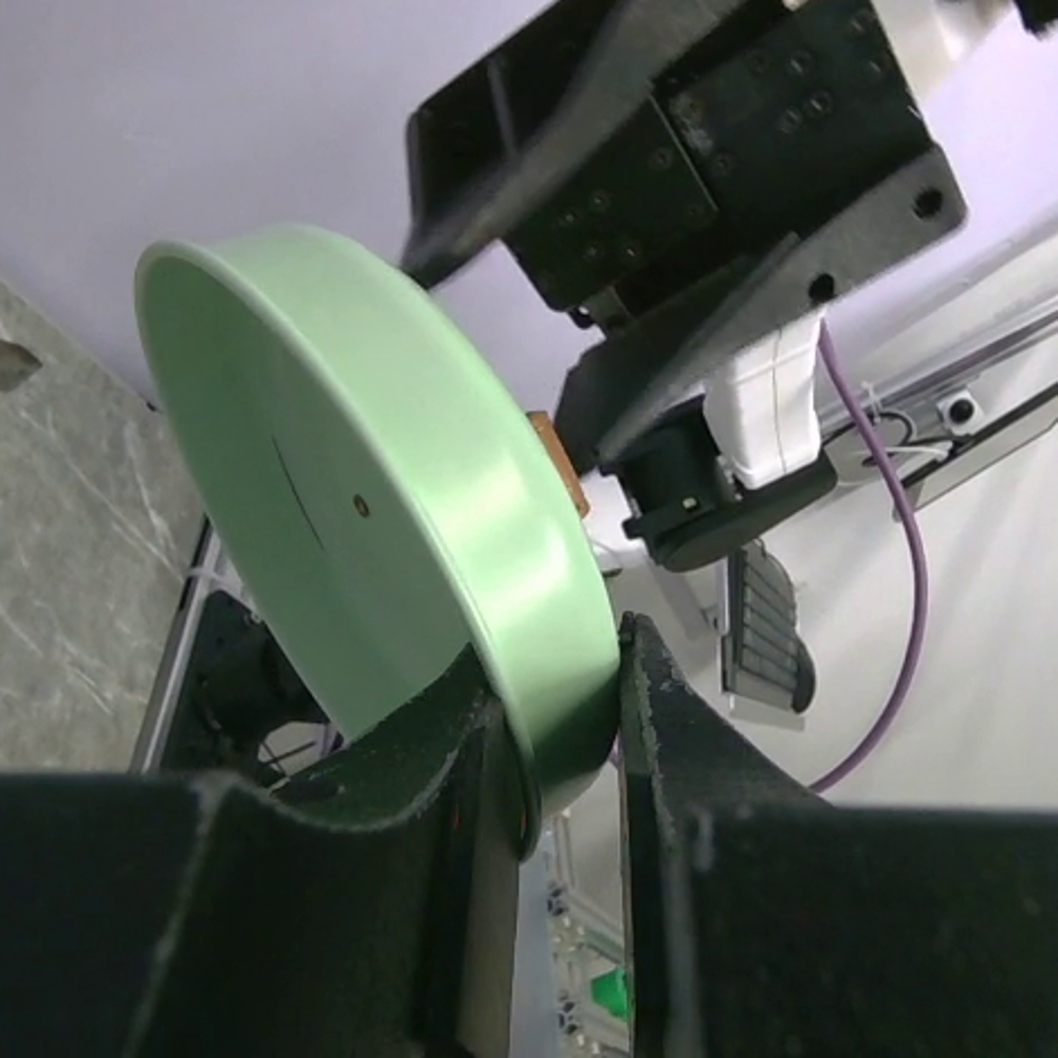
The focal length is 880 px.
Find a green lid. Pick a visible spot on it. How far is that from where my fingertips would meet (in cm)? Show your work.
Where the fingertips would meet: at (579, 629), depth ≈ 14.9 cm
Green lid: at (380, 463), depth ≈ 9.8 cm
Forward = object depth − fingertip depth = 9.8 − 14.9 = -5.1 cm
Right of the fingertips ≈ -2.0 cm
Down from the fingertips ≈ -2.4 cm
Distance = √(forward² + right² + down²) = √((-5.1)² + (-2.0)² + (-2.4)²) = 6.0 cm
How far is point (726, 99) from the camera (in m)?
0.205
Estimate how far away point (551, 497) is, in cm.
10.8
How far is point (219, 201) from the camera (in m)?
0.686
